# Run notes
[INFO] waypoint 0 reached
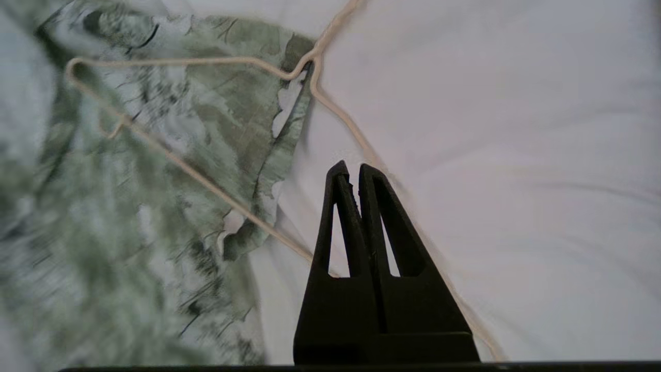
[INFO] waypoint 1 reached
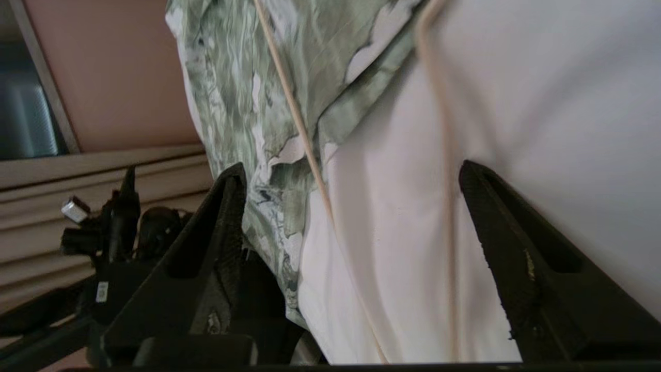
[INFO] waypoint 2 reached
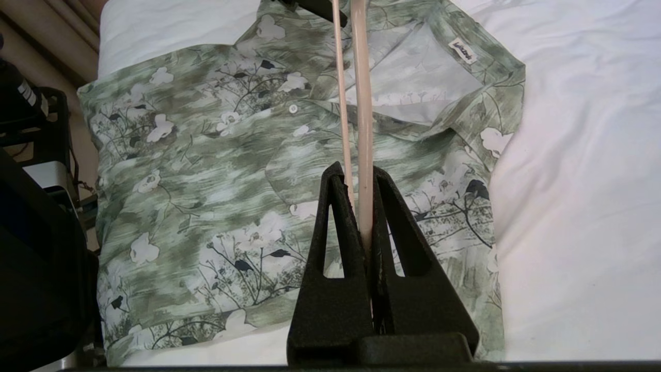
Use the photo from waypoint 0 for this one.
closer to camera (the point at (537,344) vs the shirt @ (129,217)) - The point at (537,344)
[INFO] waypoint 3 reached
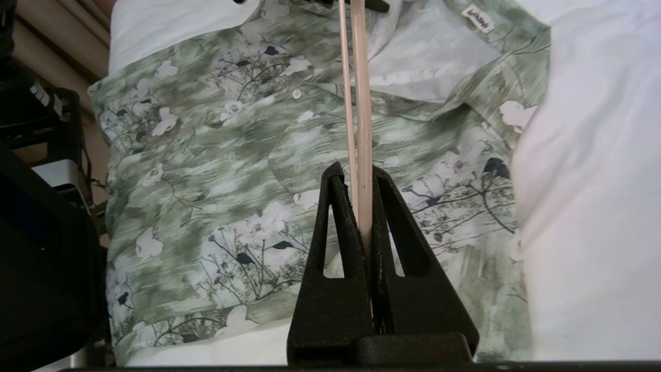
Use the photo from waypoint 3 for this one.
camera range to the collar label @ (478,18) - 39cm
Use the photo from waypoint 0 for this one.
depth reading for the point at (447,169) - 20cm
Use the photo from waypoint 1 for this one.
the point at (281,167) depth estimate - 23cm
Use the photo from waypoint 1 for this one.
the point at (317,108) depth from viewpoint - 16cm
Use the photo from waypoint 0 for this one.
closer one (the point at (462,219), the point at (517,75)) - The point at (517,75)
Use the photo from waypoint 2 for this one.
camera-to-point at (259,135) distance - 45cm
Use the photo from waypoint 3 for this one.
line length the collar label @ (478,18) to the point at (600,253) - 29cm
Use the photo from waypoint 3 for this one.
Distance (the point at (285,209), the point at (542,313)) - 25cm
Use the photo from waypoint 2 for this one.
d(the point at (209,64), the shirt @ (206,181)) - 23cm
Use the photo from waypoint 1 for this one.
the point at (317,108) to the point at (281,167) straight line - 7cm
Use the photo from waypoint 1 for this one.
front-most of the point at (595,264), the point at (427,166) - The point at (595,264)
